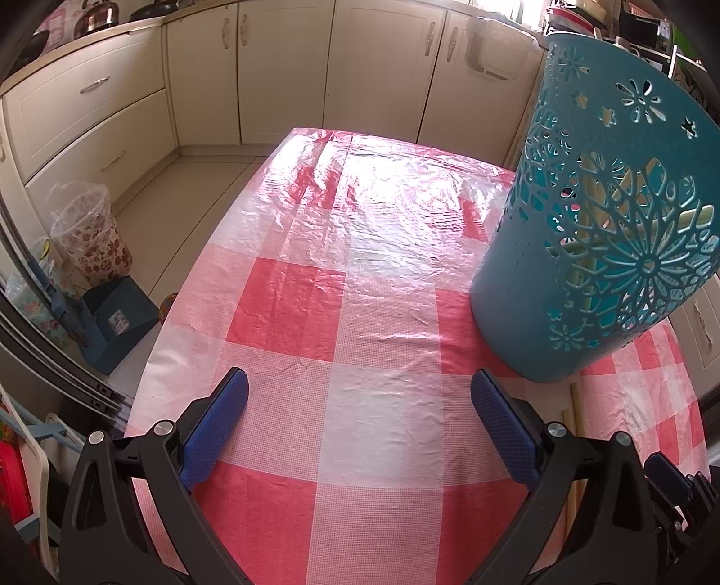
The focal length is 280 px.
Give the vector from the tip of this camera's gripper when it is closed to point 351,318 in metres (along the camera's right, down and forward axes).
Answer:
(-0.003, -0.021, 0.014)

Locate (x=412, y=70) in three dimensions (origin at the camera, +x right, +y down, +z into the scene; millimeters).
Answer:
(190, -771, 723)

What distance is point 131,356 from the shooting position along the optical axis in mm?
502

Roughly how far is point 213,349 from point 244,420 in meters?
0.04

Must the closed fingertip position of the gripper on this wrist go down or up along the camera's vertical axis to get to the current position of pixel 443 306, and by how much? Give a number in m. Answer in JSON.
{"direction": "up", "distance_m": 0.026}

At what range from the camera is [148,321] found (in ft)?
1.80

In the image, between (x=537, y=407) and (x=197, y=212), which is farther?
(x=197, y=212)

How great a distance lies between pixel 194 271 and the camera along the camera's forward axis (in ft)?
0.46

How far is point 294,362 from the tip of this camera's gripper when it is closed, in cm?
3.0

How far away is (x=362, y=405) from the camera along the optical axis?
0.385 ft

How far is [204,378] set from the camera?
0.359 feet

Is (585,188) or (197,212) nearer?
(585,188)

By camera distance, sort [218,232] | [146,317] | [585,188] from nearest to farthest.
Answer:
[585,188]
[218,232]
[146,317]

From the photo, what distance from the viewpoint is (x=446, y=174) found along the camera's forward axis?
0.865 feet

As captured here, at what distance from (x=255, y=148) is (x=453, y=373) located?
1.25 meters

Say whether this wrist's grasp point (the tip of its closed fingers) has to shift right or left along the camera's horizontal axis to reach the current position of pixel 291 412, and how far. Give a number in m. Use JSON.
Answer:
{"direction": "left", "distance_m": 0.029}

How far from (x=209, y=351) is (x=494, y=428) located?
0.428 ft

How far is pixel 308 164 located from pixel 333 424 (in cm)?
21.5

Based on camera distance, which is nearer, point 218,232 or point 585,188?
point 585,188

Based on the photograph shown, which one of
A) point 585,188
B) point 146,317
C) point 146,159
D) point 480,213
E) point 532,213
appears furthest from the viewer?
point 146,159

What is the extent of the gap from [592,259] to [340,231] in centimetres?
15.0

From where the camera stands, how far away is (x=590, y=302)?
0.08m

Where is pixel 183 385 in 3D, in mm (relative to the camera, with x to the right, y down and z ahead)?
(-81, 43, 104)

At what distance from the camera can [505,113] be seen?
2.509ft

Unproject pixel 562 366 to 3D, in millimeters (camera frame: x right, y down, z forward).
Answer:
(109, 39, 114)

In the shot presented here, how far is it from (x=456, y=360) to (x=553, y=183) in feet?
0.33

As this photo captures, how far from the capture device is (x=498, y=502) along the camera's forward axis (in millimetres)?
90
